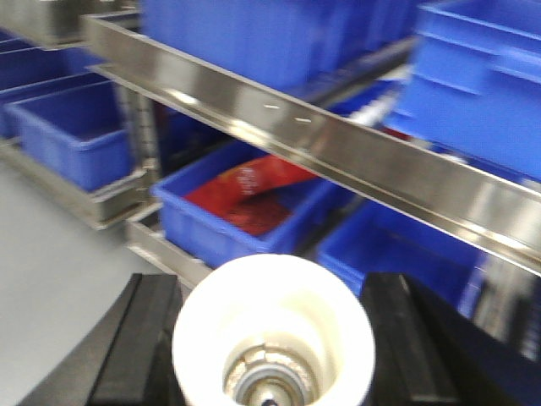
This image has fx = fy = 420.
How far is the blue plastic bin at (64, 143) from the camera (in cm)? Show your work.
Physical size ≈ 35.1 cm
Edge pixels: (27, 154), (120, 127)
Size in the image = sqrt((120 - 27)^2 + (154 - 127)^2) = 97 px
Depth = focal length * physical size / size in the image = 420 * 35.1 / 97 = 152.0 cm
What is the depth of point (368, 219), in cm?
105.0
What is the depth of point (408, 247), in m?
1.077
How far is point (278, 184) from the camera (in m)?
1.285
